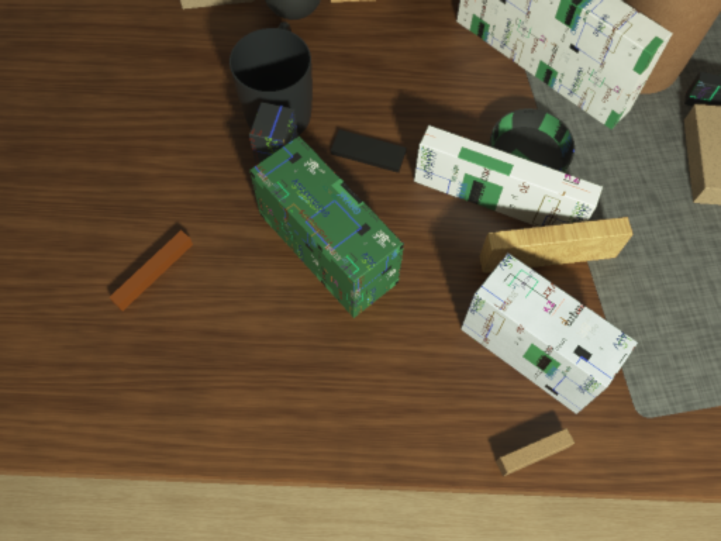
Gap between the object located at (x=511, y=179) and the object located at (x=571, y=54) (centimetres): 11.8
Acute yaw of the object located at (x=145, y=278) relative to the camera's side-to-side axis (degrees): 50
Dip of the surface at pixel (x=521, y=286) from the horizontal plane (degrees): 0
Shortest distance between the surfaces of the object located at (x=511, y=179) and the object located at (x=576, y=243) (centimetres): 0.5
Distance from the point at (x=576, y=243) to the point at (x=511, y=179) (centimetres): 8.3
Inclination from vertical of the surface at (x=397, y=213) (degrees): 90
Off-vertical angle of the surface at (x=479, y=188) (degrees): 0
